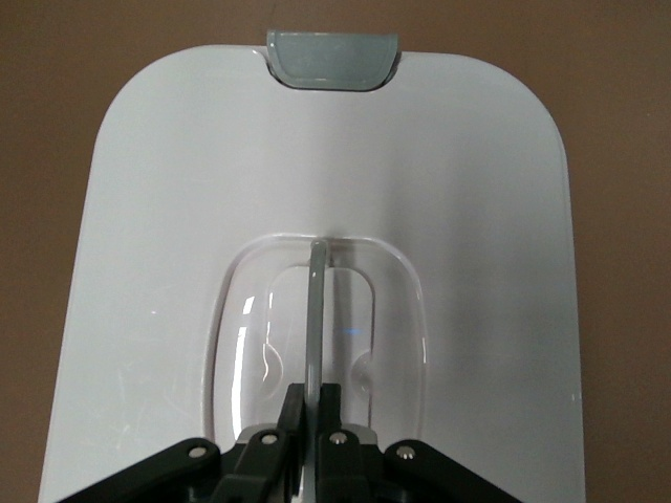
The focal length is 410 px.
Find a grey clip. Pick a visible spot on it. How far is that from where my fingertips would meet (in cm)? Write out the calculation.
Where the fingertips would meet: pixel (313, 409), depth ≈ 16.4 cm
Grey clip: pixel (329, 62), depth ≈ 21.1 cm
Forward = object depth - fingertip depth = 21.1 - 16.4 = 4.7 cm
Right of the fingertips ≈ 0.6 cm
Down from the fingertips ≈ -16.4 cm
Total distance = √(forward² + right² + down²) = √(4.7² + 0.6² + (-16.4)²) = 17.1 cm
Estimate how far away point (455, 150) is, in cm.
21.1
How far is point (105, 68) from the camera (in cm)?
33.3
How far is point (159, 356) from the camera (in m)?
0.192
